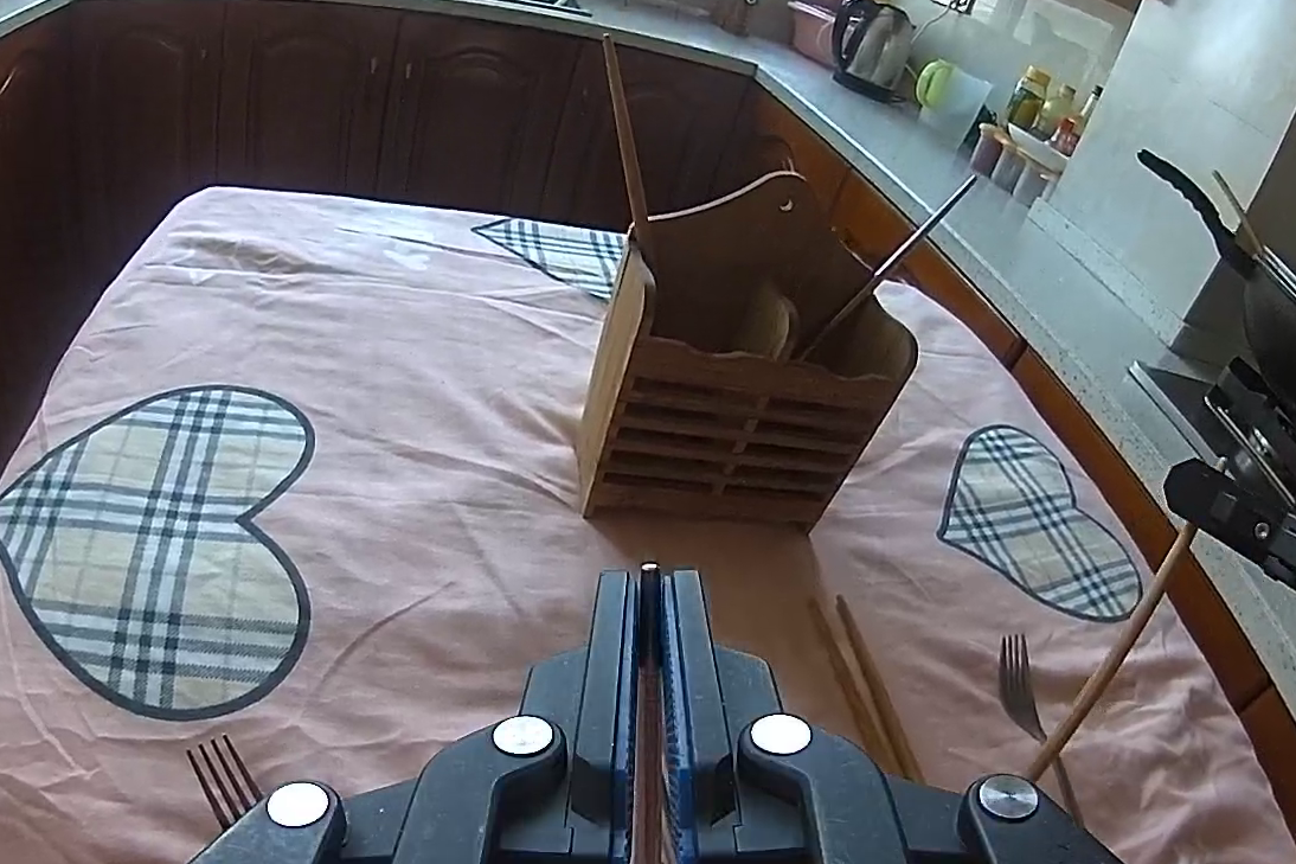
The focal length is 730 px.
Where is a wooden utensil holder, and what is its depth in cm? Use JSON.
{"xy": [699, 422], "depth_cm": 36.1}
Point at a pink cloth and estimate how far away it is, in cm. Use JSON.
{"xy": [436, 363], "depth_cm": 44.8}
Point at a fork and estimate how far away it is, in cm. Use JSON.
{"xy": [1015, 663], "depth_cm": 38.1}
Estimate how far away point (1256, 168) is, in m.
0.675
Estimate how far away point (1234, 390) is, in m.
0.652
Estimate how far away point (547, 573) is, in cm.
35.2
